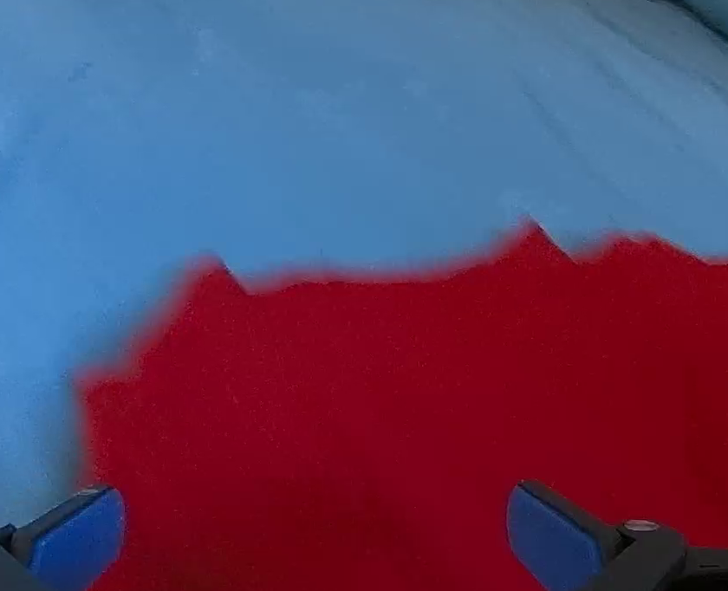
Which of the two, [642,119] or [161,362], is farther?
[642,119]

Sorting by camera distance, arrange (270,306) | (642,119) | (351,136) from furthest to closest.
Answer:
(642,119) > (351,136) > (270,306)

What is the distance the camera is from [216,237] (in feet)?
0.975

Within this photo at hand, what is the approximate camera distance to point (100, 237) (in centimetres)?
29.1

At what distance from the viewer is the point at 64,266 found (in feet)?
0.888

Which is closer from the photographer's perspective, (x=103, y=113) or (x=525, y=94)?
(x=103, y=113)

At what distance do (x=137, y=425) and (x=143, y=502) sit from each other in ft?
0.102

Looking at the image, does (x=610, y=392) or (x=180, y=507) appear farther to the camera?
(x=610, y=392)

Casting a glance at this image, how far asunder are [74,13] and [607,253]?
63.1cm

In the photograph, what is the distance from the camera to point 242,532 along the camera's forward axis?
6.86 inches

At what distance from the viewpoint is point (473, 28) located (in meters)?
0.645

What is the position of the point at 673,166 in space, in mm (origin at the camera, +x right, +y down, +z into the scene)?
(221, -94, 415)

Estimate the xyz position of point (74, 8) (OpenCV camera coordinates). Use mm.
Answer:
(-331, -345, 646)

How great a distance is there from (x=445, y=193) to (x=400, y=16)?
405mm

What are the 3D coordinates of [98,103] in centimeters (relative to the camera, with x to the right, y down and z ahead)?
(-19.0, -14.3, 42.4)

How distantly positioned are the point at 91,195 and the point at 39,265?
0.214 feet

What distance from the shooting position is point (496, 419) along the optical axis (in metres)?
0.217

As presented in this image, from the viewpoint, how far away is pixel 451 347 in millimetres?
245

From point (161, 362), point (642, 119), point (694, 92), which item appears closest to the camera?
point (161, 362)

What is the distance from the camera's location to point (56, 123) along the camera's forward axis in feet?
1.297

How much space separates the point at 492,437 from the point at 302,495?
6.8cm

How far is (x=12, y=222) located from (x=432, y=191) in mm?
225

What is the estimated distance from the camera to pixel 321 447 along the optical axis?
0.661 feet
